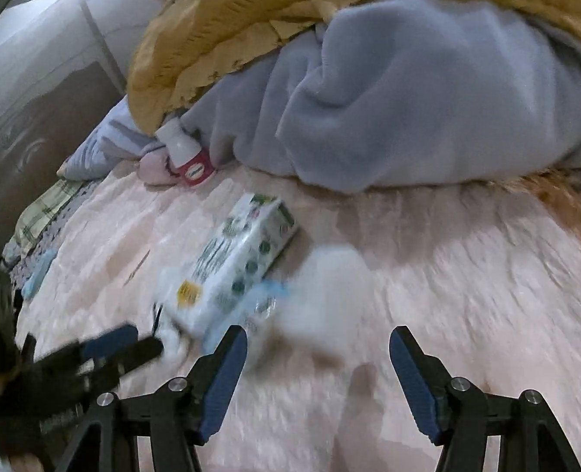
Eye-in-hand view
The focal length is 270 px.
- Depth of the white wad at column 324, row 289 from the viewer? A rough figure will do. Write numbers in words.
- Fourteen centimetres.
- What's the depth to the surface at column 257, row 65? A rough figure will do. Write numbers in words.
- Twenty-one centimetres.
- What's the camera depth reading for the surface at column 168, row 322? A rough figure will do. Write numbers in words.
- Nineteen centimetres.
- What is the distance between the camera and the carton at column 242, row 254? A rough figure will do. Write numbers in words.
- Nineteen centimetres.
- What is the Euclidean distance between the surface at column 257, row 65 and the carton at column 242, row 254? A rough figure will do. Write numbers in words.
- Seventeen centimetres.
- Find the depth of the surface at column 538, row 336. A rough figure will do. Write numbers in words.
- Nine centimetres.
